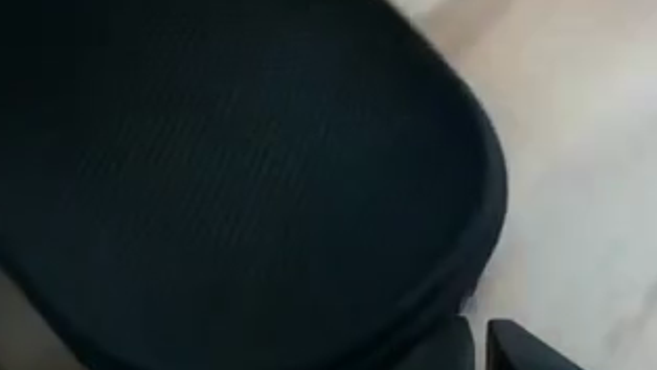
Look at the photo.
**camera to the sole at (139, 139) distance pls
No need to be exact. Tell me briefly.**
I'd estimate 12 cm.

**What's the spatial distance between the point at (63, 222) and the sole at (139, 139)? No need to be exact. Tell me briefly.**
They're about 2 cm apart.

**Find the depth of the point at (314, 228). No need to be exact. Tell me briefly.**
The camera is 11 cm from the point at (314, 228).

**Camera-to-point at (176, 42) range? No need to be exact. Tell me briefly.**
It's roughly 13 cm from the lens.

